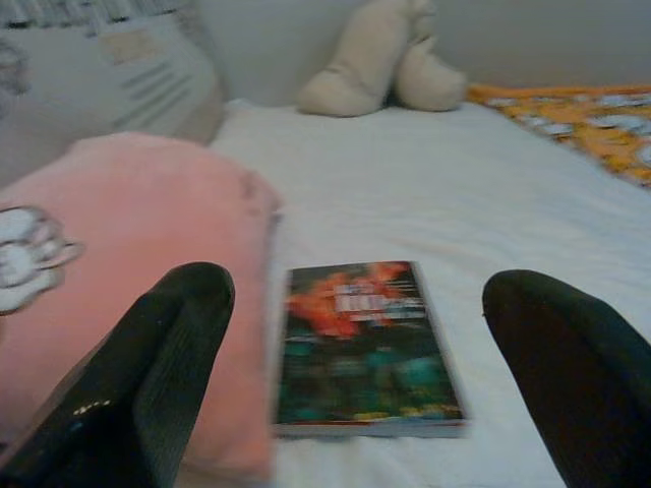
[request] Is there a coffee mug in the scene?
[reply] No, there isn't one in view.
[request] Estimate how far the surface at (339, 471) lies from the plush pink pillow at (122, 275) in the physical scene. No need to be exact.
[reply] Roughly 21 cm in a straight line.
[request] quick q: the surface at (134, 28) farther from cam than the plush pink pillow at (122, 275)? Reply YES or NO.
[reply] YES
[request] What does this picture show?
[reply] It shows a gripper's view of a colourful book on a white sheet, with cushions, a beige soft object and an orange patterned cloth around it.
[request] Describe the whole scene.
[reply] A book with a dark red and green cover lies on a white sheet between two dark gripper fingers. A pink cushion and a greyish pillow are on the left, and a beige stuffed object rests against the wall at the back. A patterned orange and white cloth is at the right rear.
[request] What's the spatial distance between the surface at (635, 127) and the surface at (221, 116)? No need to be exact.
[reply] Roughly 101 cm in a straight line.
